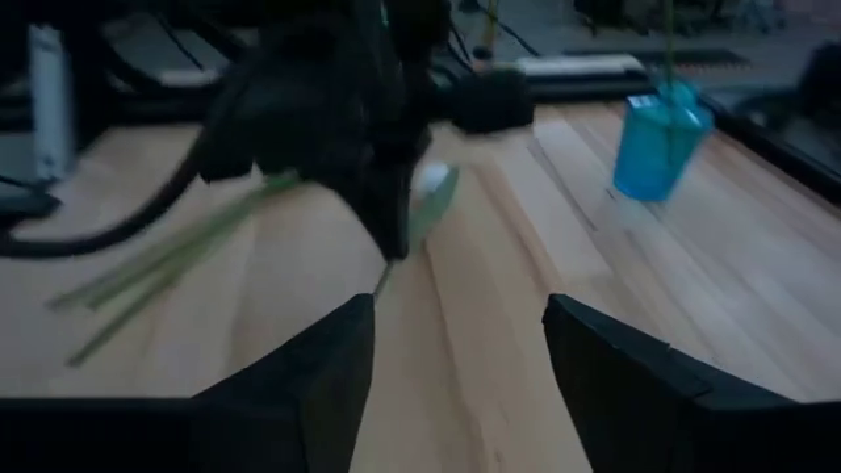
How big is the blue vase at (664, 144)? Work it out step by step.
True size ≈ 10.1 cm
Edges: (654, 200), (675, 83)
Apparent size = √((675 - 654)² + (200 - 83)²) = 119 px
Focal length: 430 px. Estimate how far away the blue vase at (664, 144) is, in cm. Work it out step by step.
Distance = focal length · true size / apparent size = 430 · 10.1 / 119 = 36.5 cm
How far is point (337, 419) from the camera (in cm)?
7.4
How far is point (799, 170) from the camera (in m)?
0.424
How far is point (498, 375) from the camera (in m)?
0.252
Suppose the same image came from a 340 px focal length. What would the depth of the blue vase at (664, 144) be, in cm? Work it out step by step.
Distance = focal length · true size / apparent size = 340 · 10.1 / 119 = 28.9 cm
